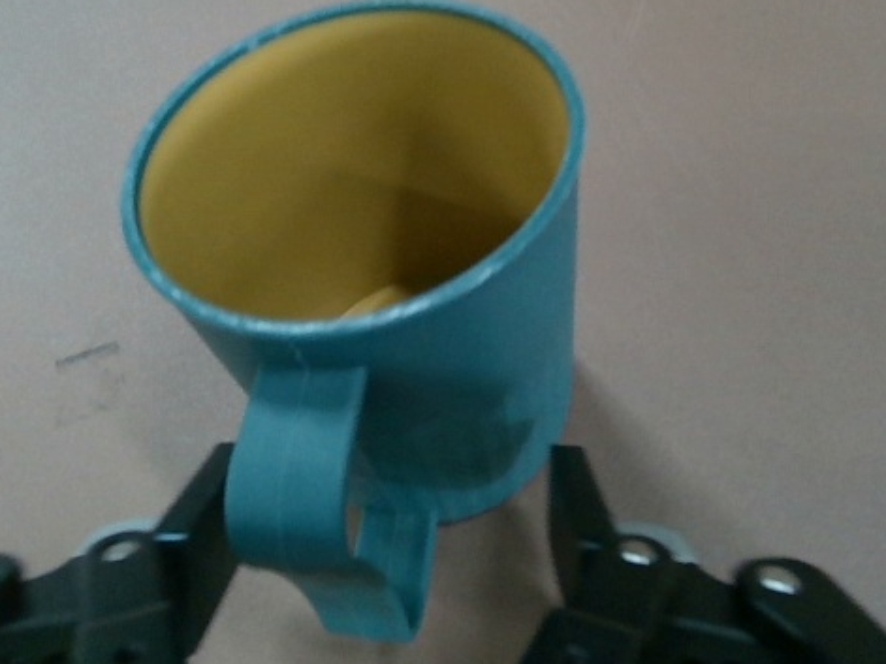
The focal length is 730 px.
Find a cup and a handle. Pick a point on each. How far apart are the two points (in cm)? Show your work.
Cup: at (348, 202), depth: about 19.5 cm
Handle: at (290, 465), depth: about 10.2 cm
Offset in the image plane: about 4.0 cm
Depth offset = 19.5 - 10.2 = 9.3 cm
Straight-line distance = sqrt(offset in the image plane^2 + depth offset^2) = sqrt(4.0^2 + 9.3^2) = 10.1 cm
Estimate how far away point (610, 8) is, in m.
0.307
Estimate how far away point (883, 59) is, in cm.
26.4
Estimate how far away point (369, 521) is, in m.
0.166
